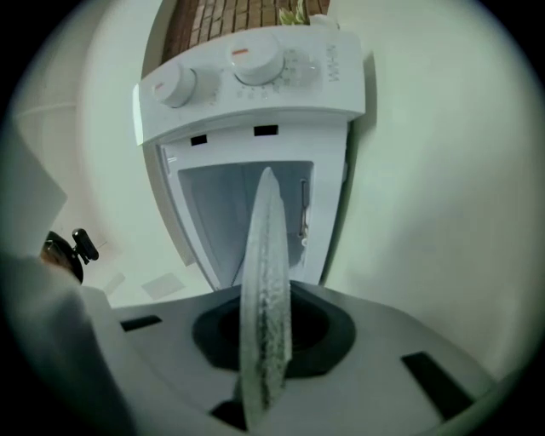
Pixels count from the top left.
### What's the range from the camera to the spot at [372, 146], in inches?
4

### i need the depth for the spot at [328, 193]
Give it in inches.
5

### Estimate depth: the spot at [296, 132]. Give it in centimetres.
11

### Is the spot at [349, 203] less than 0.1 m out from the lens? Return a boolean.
False

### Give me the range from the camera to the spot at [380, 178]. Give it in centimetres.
9

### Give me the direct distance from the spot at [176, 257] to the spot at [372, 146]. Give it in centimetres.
87

